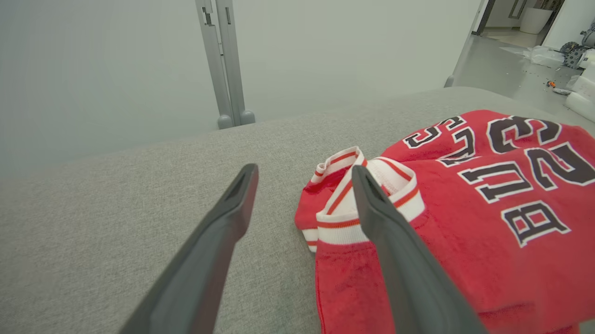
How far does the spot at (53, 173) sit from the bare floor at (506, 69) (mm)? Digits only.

3014

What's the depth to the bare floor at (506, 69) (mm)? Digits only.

2056

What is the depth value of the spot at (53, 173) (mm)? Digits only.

255

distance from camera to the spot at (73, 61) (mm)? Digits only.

432

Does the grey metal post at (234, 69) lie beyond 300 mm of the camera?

yes

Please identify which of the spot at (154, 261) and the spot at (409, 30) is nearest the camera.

spot at (154, 261)

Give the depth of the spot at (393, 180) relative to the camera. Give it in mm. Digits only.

156

